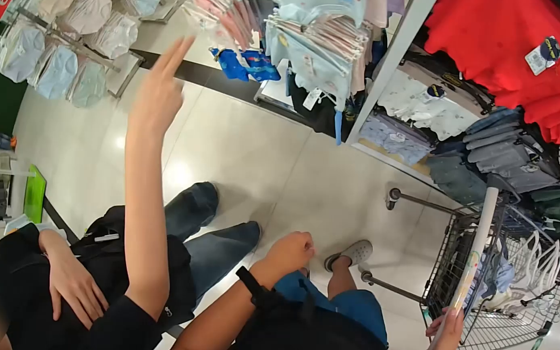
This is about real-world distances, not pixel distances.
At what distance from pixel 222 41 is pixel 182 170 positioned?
37.91 inches

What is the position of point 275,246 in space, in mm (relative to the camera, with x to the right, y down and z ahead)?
(-10, 139, 473)

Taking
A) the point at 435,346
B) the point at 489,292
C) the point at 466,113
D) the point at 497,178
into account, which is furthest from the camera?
the point at 489,292

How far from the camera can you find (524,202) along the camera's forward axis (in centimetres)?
72.3

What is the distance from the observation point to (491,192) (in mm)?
364

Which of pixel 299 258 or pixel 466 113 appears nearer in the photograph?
pixel 299 258

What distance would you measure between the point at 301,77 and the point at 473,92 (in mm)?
507

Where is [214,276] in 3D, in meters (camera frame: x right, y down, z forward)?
(-0.223, 0.324, 0.738)

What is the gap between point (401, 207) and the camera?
1.248 m

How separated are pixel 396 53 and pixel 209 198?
3.593 feet

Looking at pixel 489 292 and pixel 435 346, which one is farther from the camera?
pixel 489 292

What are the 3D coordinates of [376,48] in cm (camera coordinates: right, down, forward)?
(32.3, -45.8, 74.4)

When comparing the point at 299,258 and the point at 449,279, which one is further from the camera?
the point at 449,279

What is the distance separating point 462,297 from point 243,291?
42.8 cm

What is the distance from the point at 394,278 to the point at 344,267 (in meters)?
0.319

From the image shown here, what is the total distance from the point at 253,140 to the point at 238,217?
0.452 metres

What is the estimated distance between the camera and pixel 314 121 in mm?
1118

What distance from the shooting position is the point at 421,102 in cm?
58.9

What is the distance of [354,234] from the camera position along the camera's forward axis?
125.6 cm

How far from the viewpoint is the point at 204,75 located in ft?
4.886

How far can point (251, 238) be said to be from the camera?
1161mm

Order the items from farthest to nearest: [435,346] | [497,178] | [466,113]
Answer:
[466,113] → [497,178] → [435,346]

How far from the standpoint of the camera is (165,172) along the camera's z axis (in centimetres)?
155.0
